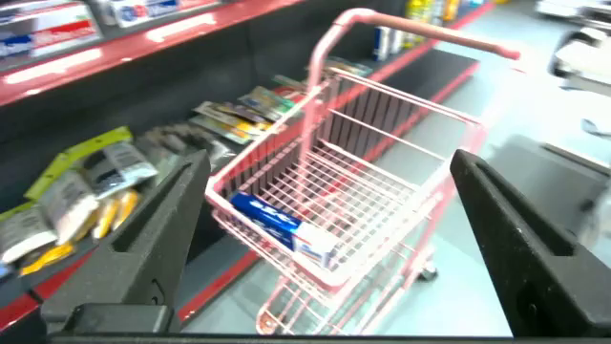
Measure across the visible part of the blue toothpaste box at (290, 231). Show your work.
Physical span: about 22.8 cm
Edge pixels: (231, 202), (332, 252)
Span in the image = sqrt((332 - 231)^2 + (252 - 202)^2) = 113 px
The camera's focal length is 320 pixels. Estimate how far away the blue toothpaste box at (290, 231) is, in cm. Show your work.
Distance = focal length * physical span / span in the image = 320 * 22.8 / 113 = 64.6 cm
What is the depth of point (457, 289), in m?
1.178
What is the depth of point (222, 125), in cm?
106.0
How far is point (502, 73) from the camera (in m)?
2.089
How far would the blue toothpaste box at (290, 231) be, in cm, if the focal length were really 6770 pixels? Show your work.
Distance = focal length * physical span / span in the image = 6770 * 22.8 / 113 = 1366.0 cm
